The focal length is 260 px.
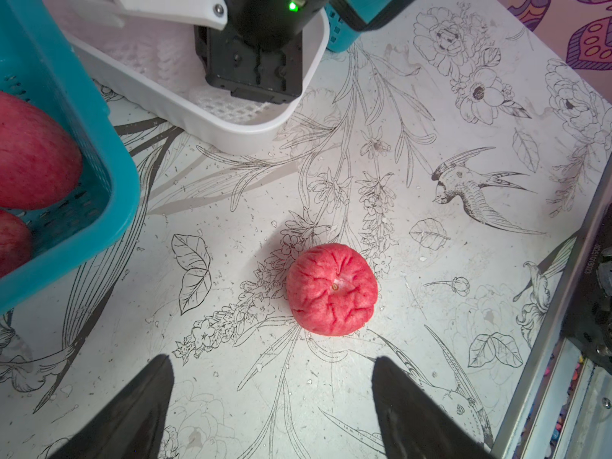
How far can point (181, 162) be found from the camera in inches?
9.26

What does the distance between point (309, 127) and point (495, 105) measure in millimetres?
268

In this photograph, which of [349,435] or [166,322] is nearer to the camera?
[166,322]

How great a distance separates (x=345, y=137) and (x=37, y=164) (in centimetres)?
27.1

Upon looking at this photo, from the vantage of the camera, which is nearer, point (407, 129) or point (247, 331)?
point (247, 331)

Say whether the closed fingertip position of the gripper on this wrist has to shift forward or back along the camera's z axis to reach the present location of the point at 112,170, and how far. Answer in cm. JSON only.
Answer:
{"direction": "forward", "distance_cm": 2.7}

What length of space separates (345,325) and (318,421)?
0.338 ft

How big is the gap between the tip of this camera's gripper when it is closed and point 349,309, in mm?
101

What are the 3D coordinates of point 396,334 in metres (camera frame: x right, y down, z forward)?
(0.086, 0.096, 0.264)

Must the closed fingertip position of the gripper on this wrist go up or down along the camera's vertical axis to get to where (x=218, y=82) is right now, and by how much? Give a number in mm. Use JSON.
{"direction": "up", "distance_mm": 133}

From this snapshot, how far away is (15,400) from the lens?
0.539ft

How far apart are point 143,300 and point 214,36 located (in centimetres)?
19.1

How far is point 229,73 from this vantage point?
0.149 m

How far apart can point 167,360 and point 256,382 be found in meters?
0.147

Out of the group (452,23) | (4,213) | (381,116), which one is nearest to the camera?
(4,213)

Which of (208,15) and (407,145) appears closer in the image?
(208,15)

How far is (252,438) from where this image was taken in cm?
20.8

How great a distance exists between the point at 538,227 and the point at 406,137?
19.1cm

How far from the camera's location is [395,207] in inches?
11.61

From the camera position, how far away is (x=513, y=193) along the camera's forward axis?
34.7 cm

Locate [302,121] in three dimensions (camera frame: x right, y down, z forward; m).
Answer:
(-0.006, -0.113, 0.285)

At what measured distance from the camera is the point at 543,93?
0.406 metres

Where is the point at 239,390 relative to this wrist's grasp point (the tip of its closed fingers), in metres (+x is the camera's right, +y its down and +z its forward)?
(-0.044, 0.078, 0.117)

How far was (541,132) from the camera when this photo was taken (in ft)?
1.270

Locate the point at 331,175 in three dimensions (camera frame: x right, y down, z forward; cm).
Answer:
(2.5, -5.4, 28.0)

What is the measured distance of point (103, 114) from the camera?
0.414 ft

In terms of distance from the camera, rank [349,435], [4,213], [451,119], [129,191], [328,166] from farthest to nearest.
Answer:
[451,119] → [328,166] → [349,435] → [4,213] → [129,191]
